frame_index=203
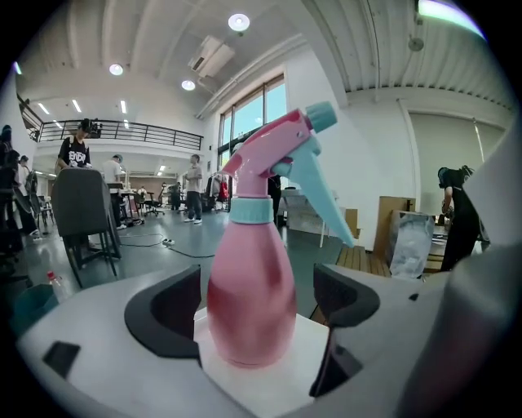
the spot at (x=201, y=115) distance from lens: 4.69m.
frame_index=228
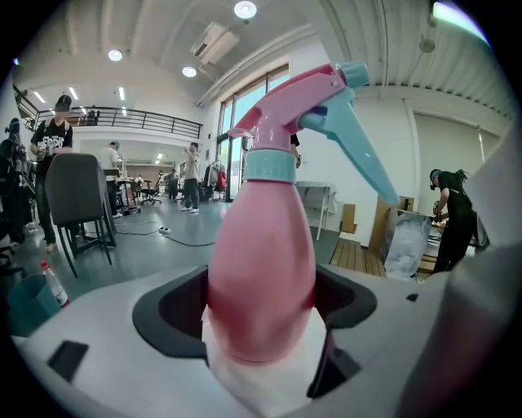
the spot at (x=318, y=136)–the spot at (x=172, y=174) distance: 5.95m.
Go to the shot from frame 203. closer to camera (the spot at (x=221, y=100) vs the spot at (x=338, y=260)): The spot at (x=338, y=260).
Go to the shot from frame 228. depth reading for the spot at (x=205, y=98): 4.05m.
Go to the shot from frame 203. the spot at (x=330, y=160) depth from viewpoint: 1.94m.
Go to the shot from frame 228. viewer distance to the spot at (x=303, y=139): 2.20m.
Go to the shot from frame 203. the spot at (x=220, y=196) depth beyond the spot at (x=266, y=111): 0.99m.
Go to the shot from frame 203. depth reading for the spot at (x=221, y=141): 4.82m.
